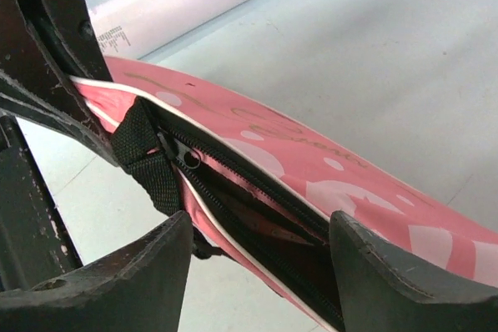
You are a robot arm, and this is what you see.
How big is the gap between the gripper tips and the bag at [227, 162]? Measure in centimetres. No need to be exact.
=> 3
